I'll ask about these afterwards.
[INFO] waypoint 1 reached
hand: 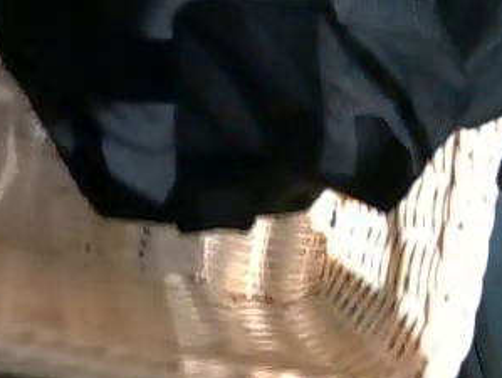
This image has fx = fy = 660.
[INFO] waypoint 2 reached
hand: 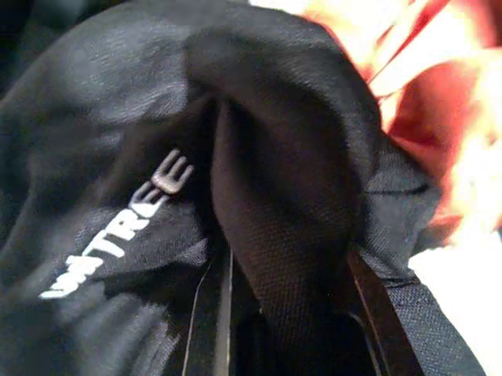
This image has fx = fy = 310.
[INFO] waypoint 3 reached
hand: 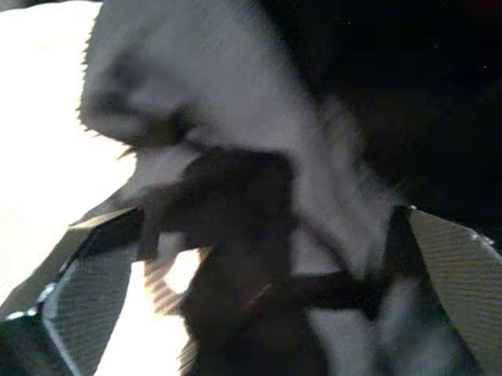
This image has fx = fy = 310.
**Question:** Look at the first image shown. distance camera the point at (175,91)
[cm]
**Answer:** The estimated depth of the point at (175,91) from the camera is 23.9 centimetres.

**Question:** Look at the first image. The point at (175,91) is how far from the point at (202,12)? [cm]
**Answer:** A string stretched from the point at (202,12) to the point at (175,91) would measure 3.1 centimetres.

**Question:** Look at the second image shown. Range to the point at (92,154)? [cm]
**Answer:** The camera is separated from the point at (92,154) by 10.4 centimetres.

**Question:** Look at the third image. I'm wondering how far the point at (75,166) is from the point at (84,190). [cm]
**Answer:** The direct distance between the point at (84,190) and the point at (75,166) works out to 1.3 centimetres.

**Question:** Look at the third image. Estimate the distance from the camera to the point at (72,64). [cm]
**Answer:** Seen from the camera, the point at (72,64) lies at a depth of 14.2 centimetres.

